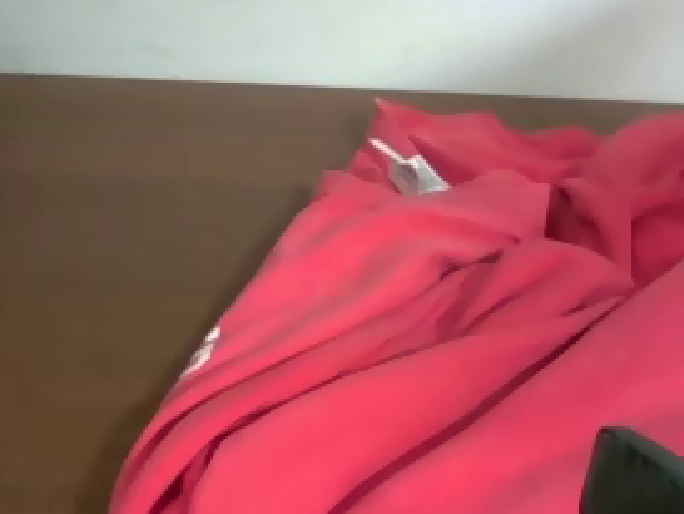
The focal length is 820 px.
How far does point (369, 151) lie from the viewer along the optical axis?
52.2 cm

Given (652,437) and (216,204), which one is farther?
(216,204)

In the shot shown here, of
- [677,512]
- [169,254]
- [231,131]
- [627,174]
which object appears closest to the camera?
[677,512]

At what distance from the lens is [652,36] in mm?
637

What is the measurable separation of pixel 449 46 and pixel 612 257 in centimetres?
26.3

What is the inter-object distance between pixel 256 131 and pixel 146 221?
136 millimetres

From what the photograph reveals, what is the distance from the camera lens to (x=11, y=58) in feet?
1.904

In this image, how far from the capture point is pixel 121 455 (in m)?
0.310

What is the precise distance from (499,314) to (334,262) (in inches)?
3.03

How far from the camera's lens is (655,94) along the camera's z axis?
26.18 inches

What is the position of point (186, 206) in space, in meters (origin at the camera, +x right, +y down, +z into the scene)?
(-0.090, -0.029, 0.462)

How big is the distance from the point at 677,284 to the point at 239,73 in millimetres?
349

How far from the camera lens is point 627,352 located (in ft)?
1.165

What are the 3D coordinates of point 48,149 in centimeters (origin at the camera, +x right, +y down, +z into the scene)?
(-18.8, -6.9, 49.8)

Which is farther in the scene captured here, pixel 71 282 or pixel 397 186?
pixel 397 186

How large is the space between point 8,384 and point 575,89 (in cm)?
48.8

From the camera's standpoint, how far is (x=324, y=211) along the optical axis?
434 millimetres

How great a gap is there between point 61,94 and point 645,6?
432 millimetres

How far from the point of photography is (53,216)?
43.4 cm

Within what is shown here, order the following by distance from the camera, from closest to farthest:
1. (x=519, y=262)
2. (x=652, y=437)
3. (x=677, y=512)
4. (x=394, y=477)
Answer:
1. (x=677, y=512)
2. (x=394, y=477)
3. (x=652, y=437)
4. (x=519, y=262)

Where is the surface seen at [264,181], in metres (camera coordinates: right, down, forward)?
(-0.048, -0.046, 0.498)

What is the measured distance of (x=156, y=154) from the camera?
509 millimetres

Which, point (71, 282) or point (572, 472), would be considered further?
point (71, 282)
